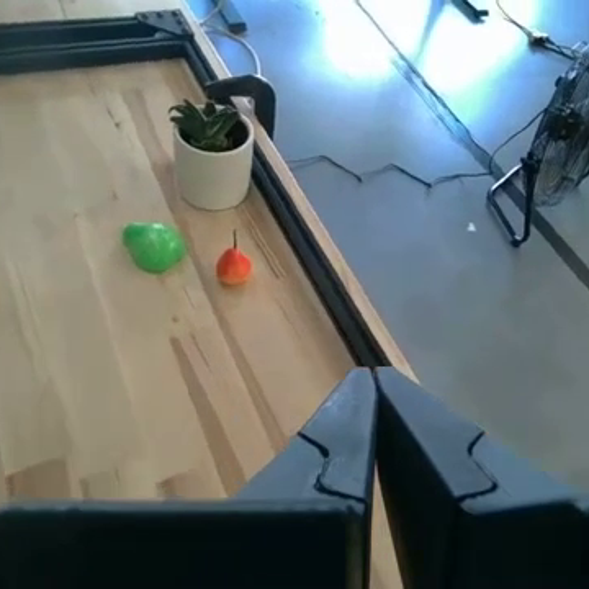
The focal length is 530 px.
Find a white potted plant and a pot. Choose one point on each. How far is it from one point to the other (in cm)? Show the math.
White potted plant: at (211, 128), depth ~ 49.4 cm
Pot: at (211, 172), depth ~ 49.9 cm
Difference in the image plane ~ 4.0 cm
Depth difference = 49.9 - 49.4 = 0.5 cm
Distance = sqrt(difference in the image plane**2 + depth difference**2) = sqrt(4.0**2 + 0.5**2) = 4.0 cm
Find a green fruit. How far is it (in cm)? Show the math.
Position in the image: (152, 242)
Opposite edges: (126, 247), (184, 247)
Span in pixels = 184 - 126 = 58 px
Actual span ~ 5.1 cm
Depth = focal length * actual span / span in pixels = 530 * 5.1 / 58 = 46.6 cm
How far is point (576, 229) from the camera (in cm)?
200.1
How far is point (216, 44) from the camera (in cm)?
228.9
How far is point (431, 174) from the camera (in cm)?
203.5
